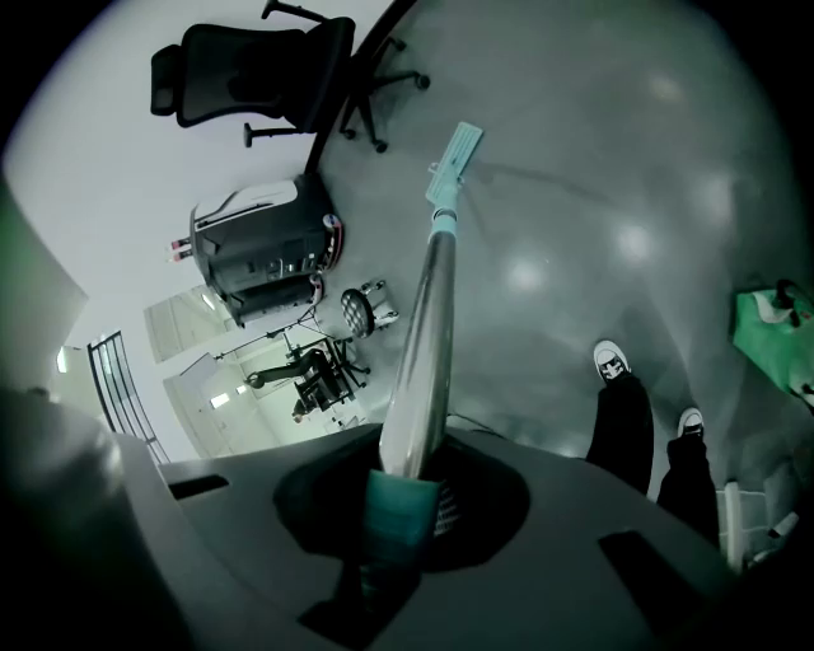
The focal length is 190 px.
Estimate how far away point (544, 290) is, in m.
0.568
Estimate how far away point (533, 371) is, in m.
0.695
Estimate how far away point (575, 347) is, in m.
0.544
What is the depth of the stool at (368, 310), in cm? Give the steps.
True size ≈ 25.9 cm
Opposite edges: (359, 288), (376, 328)
Apparent size = √((376 − 359)² + (328 − 288)²) = 43 px
Depth = focal length × true size ÷ apparent size = 190 × 25.9 ÷ 43 = 114.4 cm
